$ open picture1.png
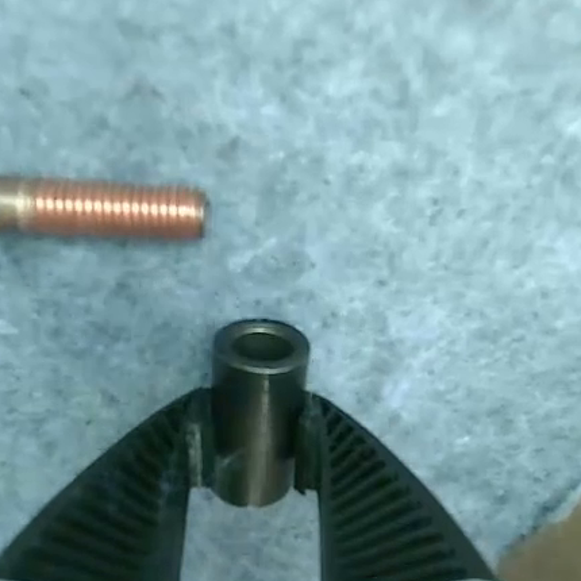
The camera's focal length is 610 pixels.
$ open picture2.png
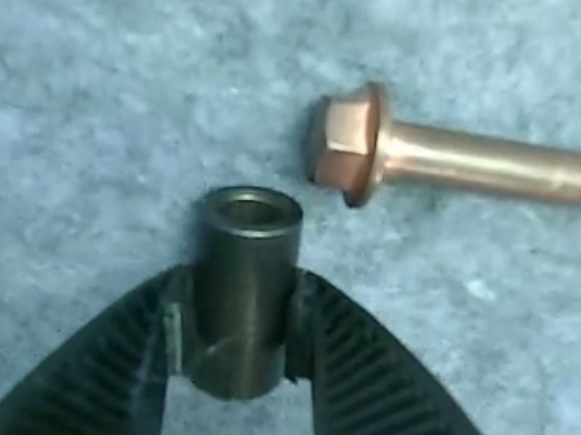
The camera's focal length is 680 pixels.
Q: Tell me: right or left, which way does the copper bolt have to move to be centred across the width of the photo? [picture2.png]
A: left
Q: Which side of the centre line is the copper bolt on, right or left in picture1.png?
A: left
